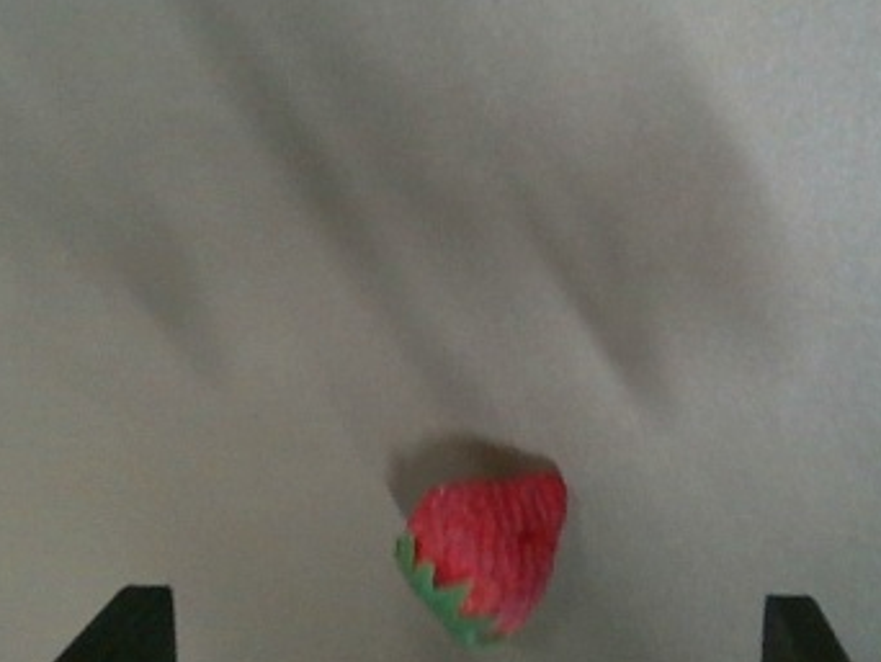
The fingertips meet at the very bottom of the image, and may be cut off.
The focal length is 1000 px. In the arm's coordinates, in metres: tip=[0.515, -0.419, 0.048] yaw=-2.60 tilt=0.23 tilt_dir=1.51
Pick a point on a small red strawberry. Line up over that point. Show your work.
Small red strawberry: at (483, 534)
Spot straight below the gripper: (500, 554)
Offset right in the image: about -0.004 m
Offset up in the image: about 0.003 m
Image right, in the arm's axes = (cos(yaw), sin(yaw)) = (cos(-2.60), sin(-2.60)) = (-0.857, -0.516)
Image up, in the arm's axes = (-sin(yaw), cos(yaw)) = (0.516, -0.857)
Move = offset right * image right + offset up * image up = -0.004 * (-0.857, -0.516) + 0.003 * (0.516, -0.857) = (0.005, -0.001) m
Target = tip + move = (0.515, -0.419) + (0.005, -0.001) = (0.520, -0.420) m
Distance to move = sqrt(0.005^2 + (-0.001)^2) = 0.005 m
Lined up to begin with (within 0.02 m)? 0.005 < 0.02, so yes
